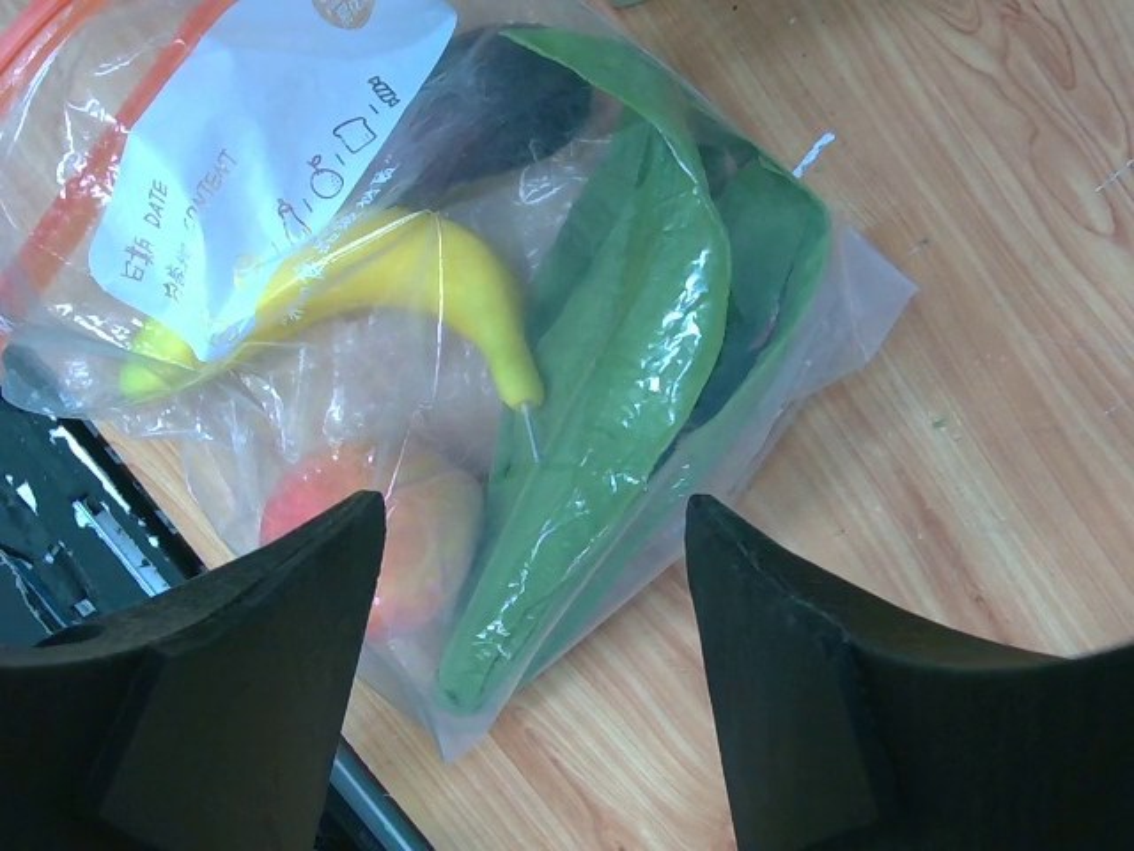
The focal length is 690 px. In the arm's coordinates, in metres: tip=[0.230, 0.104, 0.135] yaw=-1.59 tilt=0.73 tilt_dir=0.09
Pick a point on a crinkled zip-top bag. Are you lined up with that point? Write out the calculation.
Crinkled zip-top bag: pixel (851, 302)
Spot straight below the gripper: (560, 456)
Gap right in the image ≈ 0.085 m
Gap up in the image ≈ 0.047 m
Image right, in the arm's axes = (cos(yaw), sin(yaw)) = (cos(-1.59), sin(-1.59)) = (-0.019, -1.000)
Image up, in the arm's axes = (-sin(yaw), cos(yaw)) = (1.000, -0.019)
Move = gap right × image right + gap up × image up = 0.085 × (-0.019, -1.000) + 0.047 × (1.000, -0.019) = (0.045, -0.086) m
New position = tip + move = (0.230, 0.104) + (0.045, -0.086) = (0.275, 0.018) m
Length of the move = √(0.045² + (-0.086)²) = 0.097 m
Lined up (within 0.02 m)? 0.097 ≥ 0.02, so no
